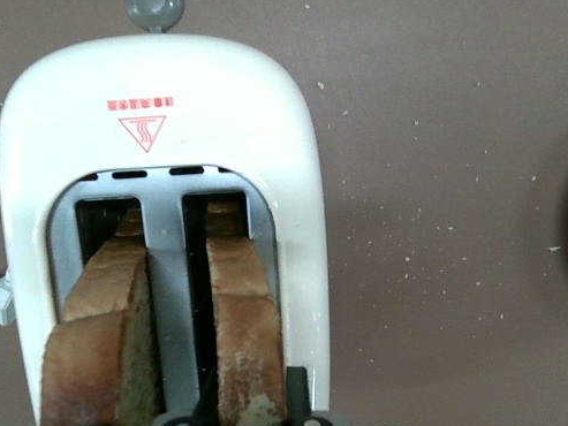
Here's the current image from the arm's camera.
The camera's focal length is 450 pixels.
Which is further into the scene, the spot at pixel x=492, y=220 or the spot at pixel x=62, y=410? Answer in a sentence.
For the spot at pixel x=492, y=220 versus the spot at pixel x=62, y=410, the deeper object is the spot at pixel x=492, y=220.
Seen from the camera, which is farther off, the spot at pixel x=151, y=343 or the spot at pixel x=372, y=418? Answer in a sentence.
Of the spot at pixel x=151, y=343 and the spot at pixel x=372, y=418, the more remote from the camera is the spot at pixel x=372, y=418.
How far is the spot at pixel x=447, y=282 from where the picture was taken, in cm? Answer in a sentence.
Measured from the camera, the spot at pixel x=447, y=282 is 35.5 centimeters away.
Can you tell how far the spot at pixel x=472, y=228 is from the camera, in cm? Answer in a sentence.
The spot at pixel x=472, y=228 has a depth from the camera of 34.9 centimeters.
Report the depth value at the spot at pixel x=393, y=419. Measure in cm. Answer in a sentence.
The estimated depth of the spot at pixel x=393, y=419 from the camera is 37.2 centimeters.
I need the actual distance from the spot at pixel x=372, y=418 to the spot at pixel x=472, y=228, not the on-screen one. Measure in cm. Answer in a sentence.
In the real scene, the spot at pixel x=372, y=418 and the spot at pixel x=472, y=228 are separated by 17.9 centimeters, point to point.
